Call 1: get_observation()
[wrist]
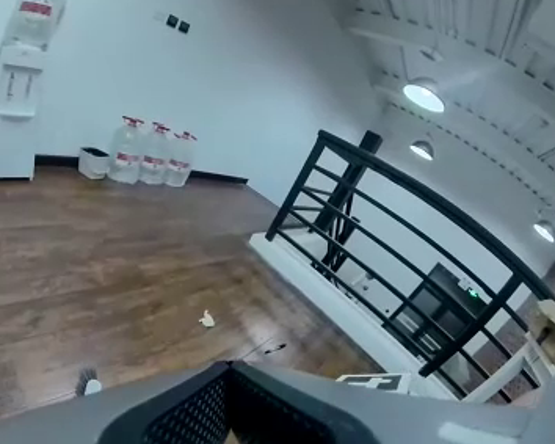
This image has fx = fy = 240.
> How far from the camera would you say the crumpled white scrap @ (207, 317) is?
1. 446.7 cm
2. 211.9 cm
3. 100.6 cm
3
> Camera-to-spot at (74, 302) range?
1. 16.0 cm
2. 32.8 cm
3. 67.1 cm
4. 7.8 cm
3
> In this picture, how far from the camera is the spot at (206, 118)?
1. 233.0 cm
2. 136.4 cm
1
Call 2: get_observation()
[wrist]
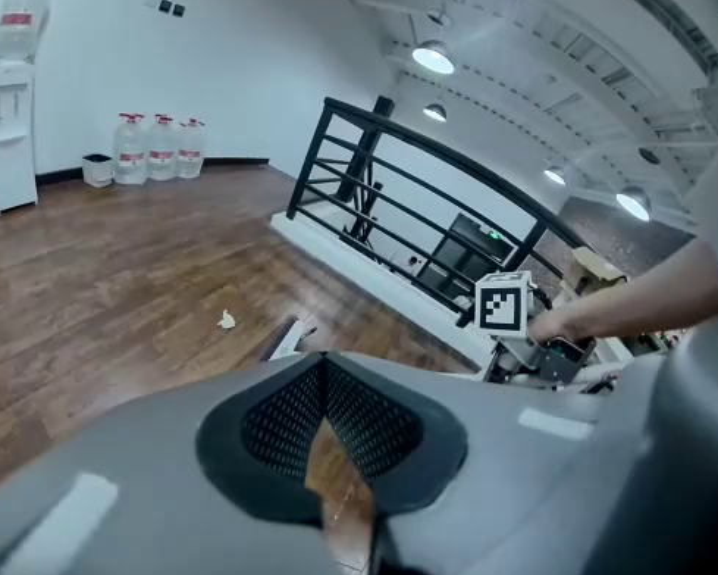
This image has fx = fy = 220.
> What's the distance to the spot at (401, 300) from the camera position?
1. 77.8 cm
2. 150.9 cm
2
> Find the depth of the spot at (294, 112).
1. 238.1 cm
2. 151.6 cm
1
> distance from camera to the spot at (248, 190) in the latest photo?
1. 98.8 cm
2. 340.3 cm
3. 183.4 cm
3
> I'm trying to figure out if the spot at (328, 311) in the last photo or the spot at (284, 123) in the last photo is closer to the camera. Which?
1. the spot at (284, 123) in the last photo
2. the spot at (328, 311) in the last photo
2
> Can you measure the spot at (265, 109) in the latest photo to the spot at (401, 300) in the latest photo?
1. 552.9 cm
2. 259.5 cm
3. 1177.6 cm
2
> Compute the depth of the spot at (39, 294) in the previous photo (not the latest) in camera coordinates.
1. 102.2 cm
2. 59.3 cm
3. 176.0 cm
2
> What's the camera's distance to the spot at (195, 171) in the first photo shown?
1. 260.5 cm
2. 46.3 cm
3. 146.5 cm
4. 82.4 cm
1
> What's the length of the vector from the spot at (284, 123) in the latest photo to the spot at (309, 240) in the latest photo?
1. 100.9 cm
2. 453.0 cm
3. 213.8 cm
3
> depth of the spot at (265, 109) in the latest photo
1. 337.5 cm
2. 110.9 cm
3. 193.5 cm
3
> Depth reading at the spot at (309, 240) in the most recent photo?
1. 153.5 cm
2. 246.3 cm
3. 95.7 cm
1
